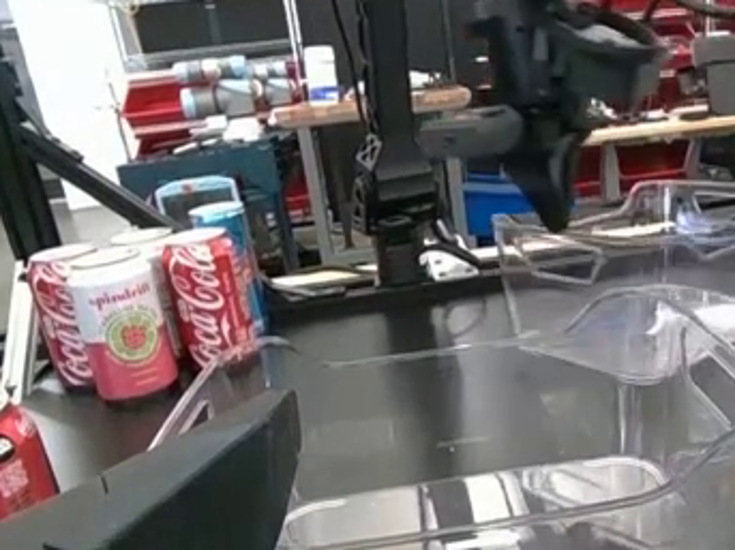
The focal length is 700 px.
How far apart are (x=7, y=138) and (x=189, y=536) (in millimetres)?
725

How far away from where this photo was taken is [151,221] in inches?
29.01

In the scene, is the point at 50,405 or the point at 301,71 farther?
the point at 301,71

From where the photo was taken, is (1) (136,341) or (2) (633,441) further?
(1) (136,341)

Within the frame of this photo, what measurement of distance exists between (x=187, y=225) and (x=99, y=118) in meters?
3.837

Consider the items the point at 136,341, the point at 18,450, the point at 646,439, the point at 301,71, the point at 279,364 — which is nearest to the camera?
the point at 18,450

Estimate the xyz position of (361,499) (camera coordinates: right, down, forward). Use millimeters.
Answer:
(-3, 134, 418)

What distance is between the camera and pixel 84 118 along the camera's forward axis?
4.228 metres

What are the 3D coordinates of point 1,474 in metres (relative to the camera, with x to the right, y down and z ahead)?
(-0.153, 0.085, 0.319)

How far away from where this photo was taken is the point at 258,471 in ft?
0.309

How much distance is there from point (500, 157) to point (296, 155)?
240.2cm

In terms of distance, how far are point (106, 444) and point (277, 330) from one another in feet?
0.788

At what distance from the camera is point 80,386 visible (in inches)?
26.17

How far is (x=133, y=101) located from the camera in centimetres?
313.6

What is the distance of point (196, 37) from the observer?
3.533 m

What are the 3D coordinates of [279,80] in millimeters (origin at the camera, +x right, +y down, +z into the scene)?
(-306, -709, 2645)

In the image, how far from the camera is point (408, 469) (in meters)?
0.435

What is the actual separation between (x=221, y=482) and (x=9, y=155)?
2.362 feet

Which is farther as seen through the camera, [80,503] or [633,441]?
[633,441]

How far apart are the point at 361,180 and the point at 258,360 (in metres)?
0.319

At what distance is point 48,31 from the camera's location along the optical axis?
13.672 feet

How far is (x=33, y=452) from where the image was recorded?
33.5 cm

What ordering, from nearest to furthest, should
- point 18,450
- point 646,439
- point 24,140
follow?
point 18,450
point 646,439
point 24,140
